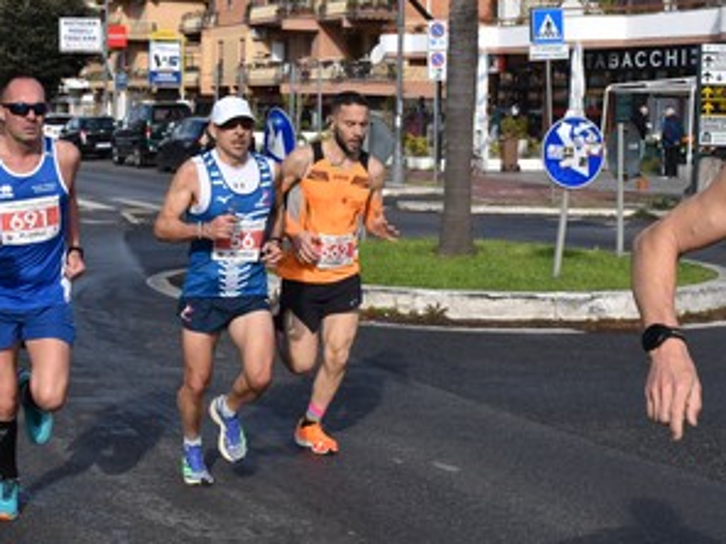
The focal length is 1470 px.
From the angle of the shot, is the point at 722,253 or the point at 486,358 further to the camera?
the point at 722,253

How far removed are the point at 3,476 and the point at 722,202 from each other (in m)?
3.76

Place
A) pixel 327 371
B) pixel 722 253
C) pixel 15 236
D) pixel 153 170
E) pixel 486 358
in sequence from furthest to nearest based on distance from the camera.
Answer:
pixel 153 170 → pixel 722 253 → pixel 486 358 → pixel 327 371 → pixel 15 236

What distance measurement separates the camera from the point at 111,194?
30.3 metres

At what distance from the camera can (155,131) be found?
4865 cm

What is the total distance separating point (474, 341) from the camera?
11494 mm

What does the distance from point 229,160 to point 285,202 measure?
2.15 feet

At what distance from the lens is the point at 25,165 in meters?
6.37

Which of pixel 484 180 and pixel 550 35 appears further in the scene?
pixel 484 180

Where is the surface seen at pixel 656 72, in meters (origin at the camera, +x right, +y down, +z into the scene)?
(8.87, -6.05, 44.57)

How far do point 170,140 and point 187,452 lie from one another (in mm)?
35662

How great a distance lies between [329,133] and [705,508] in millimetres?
2769

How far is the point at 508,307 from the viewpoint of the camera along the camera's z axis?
1257 centimetres

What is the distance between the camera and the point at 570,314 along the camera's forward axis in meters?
12.6

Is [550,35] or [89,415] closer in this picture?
[89,415]

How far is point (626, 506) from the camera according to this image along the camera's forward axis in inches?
259

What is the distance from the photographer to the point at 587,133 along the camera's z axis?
13917 mm

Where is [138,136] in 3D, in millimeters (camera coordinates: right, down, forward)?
(-7560, -4584, 49420)

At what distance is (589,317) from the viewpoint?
12.6m

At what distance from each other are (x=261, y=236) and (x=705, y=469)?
2490 mm

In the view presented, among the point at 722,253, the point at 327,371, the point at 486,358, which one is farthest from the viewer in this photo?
the point at 722,253

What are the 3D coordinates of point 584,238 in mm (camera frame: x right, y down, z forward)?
(3171, -476, 21132)

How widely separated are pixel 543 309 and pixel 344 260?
515 centimetres
